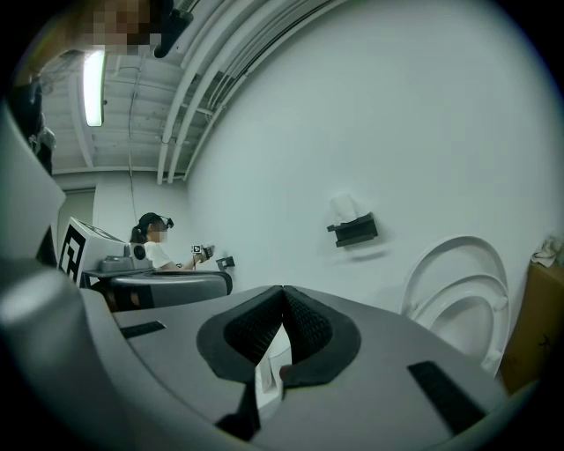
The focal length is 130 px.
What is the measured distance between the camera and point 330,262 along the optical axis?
23.69 inches

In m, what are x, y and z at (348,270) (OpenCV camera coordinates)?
(0.298, 0.218, 0.550)

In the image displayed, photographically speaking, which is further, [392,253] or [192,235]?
[192,235]

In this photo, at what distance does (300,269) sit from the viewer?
0.71 metres

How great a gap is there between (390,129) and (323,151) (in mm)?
306

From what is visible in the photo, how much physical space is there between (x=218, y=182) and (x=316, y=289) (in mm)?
1221

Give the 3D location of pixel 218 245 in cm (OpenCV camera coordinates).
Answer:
(-67.2, 23.8, 131.9)

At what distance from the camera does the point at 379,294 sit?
462 millimetres

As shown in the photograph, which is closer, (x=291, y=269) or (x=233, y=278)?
(x=291, y=269)

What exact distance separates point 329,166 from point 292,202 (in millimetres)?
262

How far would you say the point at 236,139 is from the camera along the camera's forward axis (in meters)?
0.97

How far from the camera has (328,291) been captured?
0.61 metres

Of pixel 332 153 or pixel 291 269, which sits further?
pixel 291 269

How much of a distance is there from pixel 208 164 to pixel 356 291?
1.75 m

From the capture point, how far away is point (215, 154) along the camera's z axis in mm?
1224

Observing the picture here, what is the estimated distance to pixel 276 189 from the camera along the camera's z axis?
0.76 metres

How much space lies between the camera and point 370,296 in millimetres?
486

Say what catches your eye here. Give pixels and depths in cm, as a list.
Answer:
- paper [345, 207]: 45.5 cm
